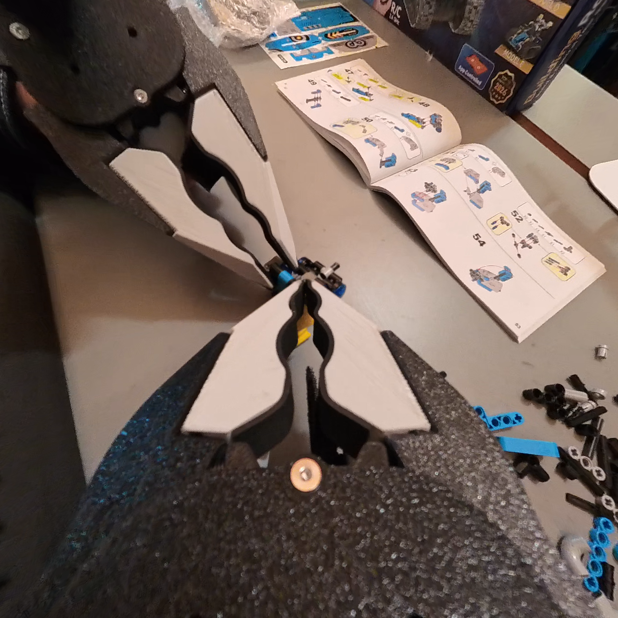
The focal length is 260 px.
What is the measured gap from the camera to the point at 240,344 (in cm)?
9.0

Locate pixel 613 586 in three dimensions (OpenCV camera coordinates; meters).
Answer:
(0.163, 0.149, 0.139)

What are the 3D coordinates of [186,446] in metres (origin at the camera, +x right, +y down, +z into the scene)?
(-0.028, 0.032, 0.060)

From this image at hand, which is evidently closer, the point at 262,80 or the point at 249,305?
the point at 249,305

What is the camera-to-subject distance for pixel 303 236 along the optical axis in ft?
0.73

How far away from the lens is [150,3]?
116 millimetres

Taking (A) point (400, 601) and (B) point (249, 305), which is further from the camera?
(B) point (249, 305)

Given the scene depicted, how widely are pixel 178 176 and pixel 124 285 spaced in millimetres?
104

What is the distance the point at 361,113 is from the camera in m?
0.28

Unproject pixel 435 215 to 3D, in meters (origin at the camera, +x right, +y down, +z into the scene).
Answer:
(0.111, -0.083, 0.229)

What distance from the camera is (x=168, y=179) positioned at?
0.438 ft

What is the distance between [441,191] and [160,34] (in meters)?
0.22

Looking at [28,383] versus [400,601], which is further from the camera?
[28,383]

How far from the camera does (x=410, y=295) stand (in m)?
0.21

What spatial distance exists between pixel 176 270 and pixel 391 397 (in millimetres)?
189

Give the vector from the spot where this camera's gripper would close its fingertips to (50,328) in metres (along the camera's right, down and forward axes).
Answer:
(-0.171, 0.028, 0.020)

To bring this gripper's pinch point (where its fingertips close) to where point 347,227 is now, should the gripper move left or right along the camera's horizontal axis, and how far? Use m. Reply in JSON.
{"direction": "right", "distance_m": 0.035}

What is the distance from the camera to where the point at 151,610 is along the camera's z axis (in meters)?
0.04

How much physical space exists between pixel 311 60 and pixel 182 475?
0.45 metres

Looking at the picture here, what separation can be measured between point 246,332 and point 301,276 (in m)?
0.09

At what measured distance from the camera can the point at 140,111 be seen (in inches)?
4.97

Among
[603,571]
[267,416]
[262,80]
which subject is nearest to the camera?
[267,416]

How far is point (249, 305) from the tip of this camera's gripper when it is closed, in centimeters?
6.2

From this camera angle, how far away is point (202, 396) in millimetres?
72

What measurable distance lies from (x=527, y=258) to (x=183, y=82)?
283 millimetres

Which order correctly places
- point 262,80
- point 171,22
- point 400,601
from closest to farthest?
point 400,601 < point 171,22 < point 262,80

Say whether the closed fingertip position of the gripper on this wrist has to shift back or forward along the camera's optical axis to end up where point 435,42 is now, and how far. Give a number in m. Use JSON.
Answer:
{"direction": "forward", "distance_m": 0.192}
